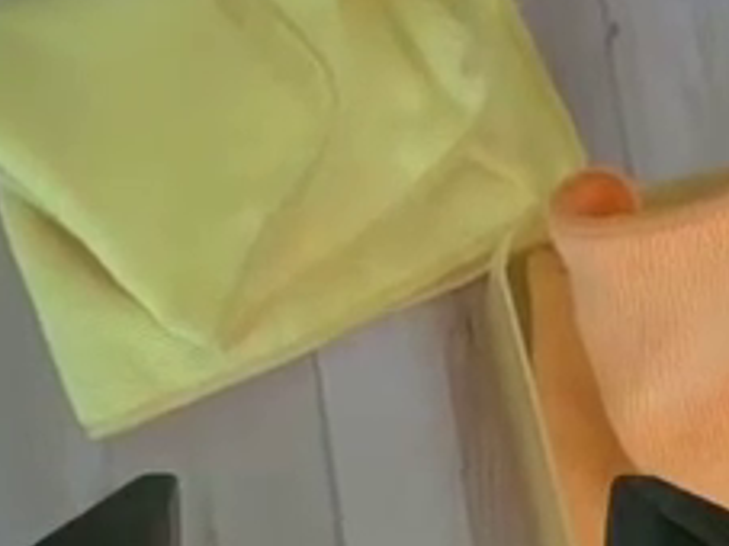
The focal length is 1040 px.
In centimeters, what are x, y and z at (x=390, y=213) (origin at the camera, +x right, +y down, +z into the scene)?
(0.8, -1.9, 35.3)

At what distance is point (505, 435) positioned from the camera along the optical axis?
363 millimetres

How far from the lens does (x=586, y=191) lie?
0.980 feet

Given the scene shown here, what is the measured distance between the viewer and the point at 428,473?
1.181ft

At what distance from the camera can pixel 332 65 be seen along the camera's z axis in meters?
0.344

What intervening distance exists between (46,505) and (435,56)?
20.1 centimetres

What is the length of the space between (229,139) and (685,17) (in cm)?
17.3

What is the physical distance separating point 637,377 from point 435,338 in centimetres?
8.6

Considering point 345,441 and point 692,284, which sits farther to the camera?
point 345,441

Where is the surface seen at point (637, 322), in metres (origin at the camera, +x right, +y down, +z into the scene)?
(0.074, 0.014, 0.291)

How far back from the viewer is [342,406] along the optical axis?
0.360 meters

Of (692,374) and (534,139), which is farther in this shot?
(534,139)

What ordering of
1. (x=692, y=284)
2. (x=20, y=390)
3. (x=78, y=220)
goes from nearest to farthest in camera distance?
(x=692, y=284), (x=78, y=220), (x=20, y=390)

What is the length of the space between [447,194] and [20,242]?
144 millimetres

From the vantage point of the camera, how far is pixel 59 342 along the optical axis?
1.112 feet

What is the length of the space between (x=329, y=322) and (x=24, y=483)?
4.66 inches

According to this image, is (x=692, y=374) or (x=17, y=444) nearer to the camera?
(x=692, y=374)

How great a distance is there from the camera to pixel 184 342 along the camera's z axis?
0.334 meters

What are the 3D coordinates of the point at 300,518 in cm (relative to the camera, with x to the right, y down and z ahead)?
(-2.3, 8.5, 35.4)

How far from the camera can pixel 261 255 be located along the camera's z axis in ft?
1.125

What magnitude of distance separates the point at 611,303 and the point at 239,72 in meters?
0.140

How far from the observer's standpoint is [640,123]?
382 mm

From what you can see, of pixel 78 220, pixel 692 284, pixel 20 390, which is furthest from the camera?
pixel 20 390
